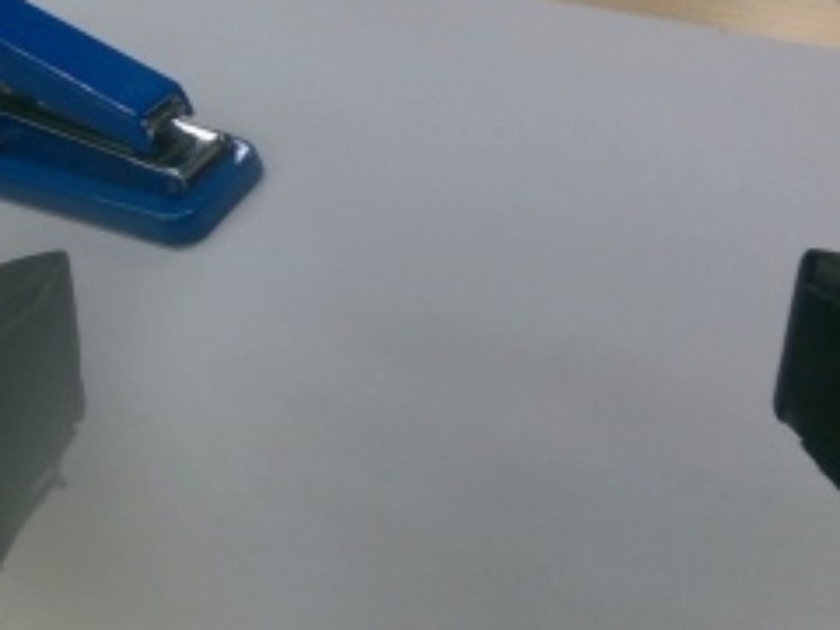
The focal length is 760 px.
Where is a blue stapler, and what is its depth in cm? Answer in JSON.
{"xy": [47, 124], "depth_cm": 25.2}
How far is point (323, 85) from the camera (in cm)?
30.6
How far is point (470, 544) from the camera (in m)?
0.16
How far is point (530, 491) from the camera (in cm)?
16.9
